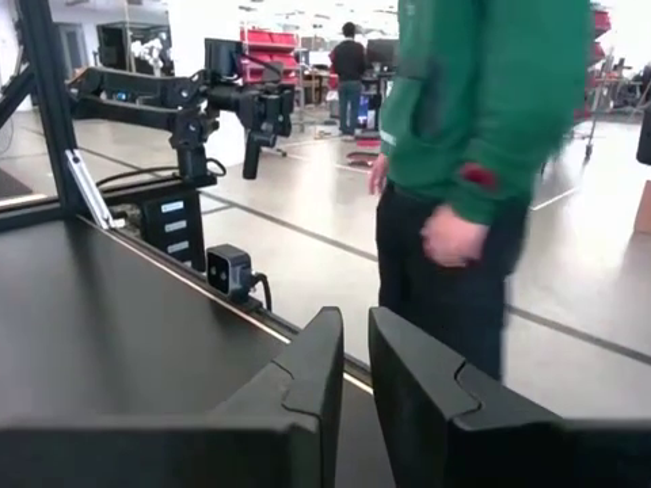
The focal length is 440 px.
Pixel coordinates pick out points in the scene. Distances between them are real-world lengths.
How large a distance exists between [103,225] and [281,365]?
0.70 meters

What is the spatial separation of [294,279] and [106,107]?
6.168 feet

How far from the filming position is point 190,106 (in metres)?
0.85

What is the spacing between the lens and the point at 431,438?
0.205ft

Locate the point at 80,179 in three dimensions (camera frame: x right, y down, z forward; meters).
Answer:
(-0.402, -0.106, 0.711)

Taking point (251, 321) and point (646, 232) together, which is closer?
point (251, 321)

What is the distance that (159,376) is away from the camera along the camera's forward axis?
1.184 ft

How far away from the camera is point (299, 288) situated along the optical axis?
8.107 ft

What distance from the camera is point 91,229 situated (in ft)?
2.21

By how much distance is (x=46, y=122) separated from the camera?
687mm

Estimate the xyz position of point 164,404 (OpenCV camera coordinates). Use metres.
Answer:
(-0.123, 0.123, 0.331)

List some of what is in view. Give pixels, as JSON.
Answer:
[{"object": "person", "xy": [476, 161]}]

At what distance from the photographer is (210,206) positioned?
3753 millimetres

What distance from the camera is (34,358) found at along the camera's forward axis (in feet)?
1.24

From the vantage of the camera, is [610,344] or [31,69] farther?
[610,344]

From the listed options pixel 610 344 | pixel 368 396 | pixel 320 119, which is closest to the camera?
pixel 368 396

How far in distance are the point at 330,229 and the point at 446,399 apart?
10.535 ft

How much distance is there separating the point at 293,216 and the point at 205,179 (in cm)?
261.8
